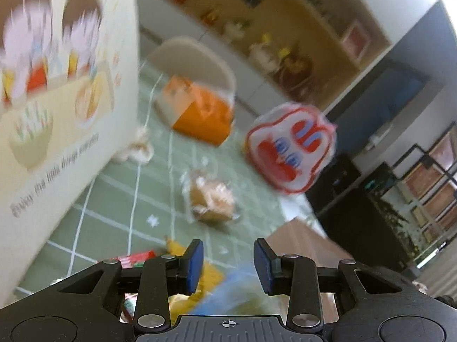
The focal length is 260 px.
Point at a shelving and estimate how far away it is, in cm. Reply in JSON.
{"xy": [318, 16], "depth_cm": 117.2}
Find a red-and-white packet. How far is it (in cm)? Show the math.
Position in the image: (292, 147)
Edges: (263, 177), (320, 111)
Size in the image = √((320 - 263)² + (177 - 111)²) = 87 px
Real size ≈ 21.9 cm
Distance = focal length · real size / size in the image = 260 · 21.9 / 87 = 65.4 cm
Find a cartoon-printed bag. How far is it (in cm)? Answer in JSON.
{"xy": [34, 83], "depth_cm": 10.7}
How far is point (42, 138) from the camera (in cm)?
12.7
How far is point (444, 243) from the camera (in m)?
1.662
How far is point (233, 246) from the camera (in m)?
0.346
